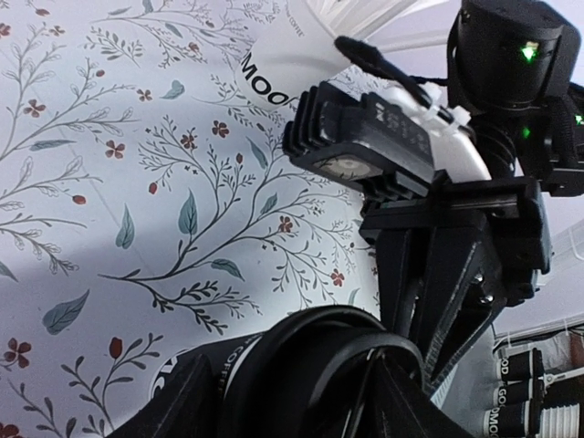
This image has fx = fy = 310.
Measured from the camera, the surface at (138,133) is 19 cm away.
The range from the camera to the surface at (485,56) is 12 cm.
Relative to the camera, the surface at (510,244) sits at a depth of 12 cm.
